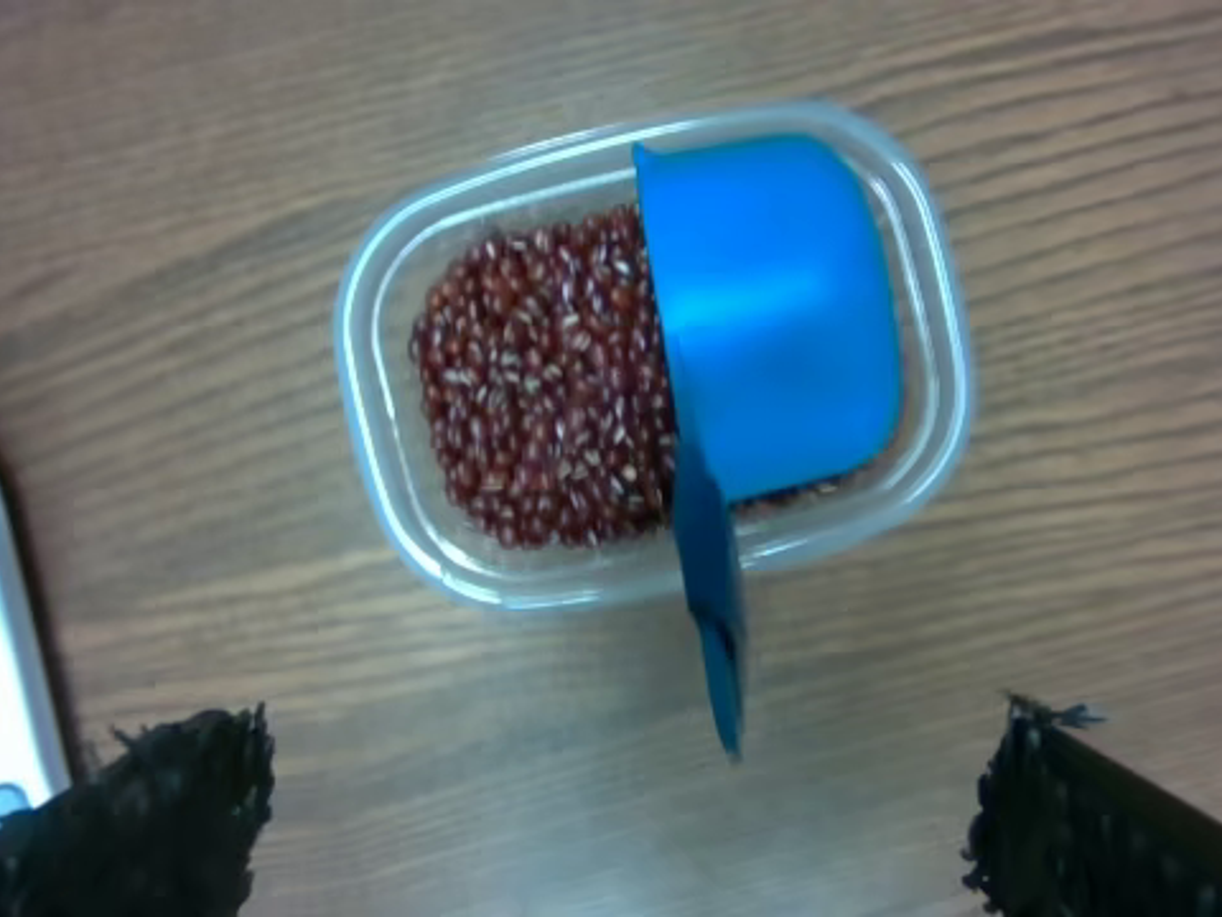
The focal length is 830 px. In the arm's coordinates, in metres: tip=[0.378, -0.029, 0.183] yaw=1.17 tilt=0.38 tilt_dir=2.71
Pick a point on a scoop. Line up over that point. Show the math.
Scoop: at (759, 225)
Where the gripper would land: (633, 567)
Offset right in the image ≈ 0.026 m
Offset up in the image ≈ 0.078 m
Image right, in the arm's axes = (cos(yaw), sin(yaw)) = (cos(1.17), sin(1.17)) = (0.390, 0.921)
Image up, in the arm's axes = (-sin(yaw), cos(yaw)) = (-0.921, 0.390)
Move = offset right * image right + offset up * image up = 0.026 * (0.390, 0.921) + 0.078 * (-0.921, 0.390) = (-0.062, 0.054) m
New position = tip + move = (0.378, -0.029) + (-0.062, 0.054) = (0.316, 0.025) m
Length of the move = sqrt((-0.062)^2 + 0.054^2) = 0.082 m
Lined up before the move (within 0.02 m)? 0.082 >= 0.02, so no
